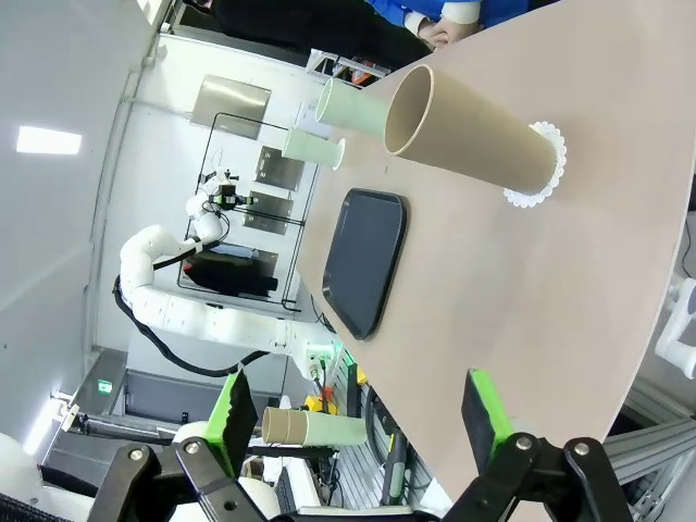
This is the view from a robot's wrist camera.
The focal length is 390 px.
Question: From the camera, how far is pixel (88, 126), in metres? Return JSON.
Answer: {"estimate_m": 2.80}

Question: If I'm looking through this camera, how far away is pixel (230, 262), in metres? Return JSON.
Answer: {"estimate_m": 4.21}

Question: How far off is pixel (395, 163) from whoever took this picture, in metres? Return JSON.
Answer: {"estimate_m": 0.72}

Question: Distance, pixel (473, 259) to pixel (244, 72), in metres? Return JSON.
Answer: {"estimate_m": 4.38}

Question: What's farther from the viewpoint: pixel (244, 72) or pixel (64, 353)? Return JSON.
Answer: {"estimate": "pixel (244, 72)"}

